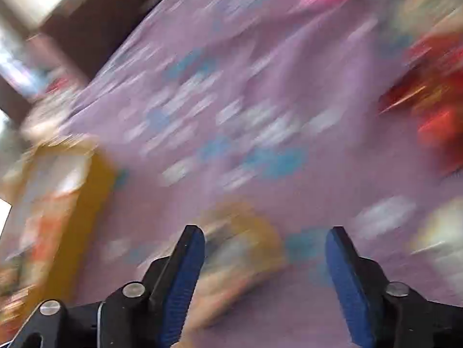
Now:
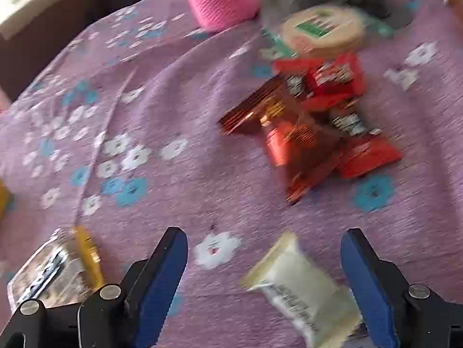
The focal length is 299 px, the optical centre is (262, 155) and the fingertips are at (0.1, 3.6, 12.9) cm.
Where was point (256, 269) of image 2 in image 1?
[423, 234]
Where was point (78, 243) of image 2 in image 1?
[244, 215]
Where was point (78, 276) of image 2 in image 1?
[255, 248]
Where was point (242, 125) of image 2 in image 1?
[400, 105]
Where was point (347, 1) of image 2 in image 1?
out of view
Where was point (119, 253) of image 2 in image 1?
[286, 225]
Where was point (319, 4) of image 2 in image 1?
out of view
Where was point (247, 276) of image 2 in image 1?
[416, 239]
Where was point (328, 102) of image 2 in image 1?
out of view
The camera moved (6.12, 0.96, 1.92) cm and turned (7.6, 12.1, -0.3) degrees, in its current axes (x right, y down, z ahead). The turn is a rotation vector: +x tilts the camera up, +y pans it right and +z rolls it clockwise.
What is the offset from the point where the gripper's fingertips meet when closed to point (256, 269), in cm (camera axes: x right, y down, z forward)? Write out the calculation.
Same point in image 1: (423, 234)
Lens distortion: too large to triangulate
Depth by eye ≈ 13.1 cm
Right of the camera ≈ -0.3 cm
Down from the camera ≈ 5.3 cm
Offset = (right, down, depth) - fingertips = (-0.3, 5.3, 13.1) - (0.1, 3.6, 12.9) = (-0.4, 1.7, 0.2) cm
Would closing now pinch that exact spot? maybe
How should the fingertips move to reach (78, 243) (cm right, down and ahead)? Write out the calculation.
Same point in image 1: (244, 215)
Lens distortion: too large to triangulate
Depth by eye ≈ 16.0 cm
Right of the camera ≈ -11.9 cm
Down from the camera ≈ 5.7 cm
Offset = (right, down, depth) - fingertips = (-11.9, 5.7, 16.0) - (0.1, 3.6, 12.9) = (-12.0, 2.1, 3.1) cm
Would closing now pinch that exact spot? no
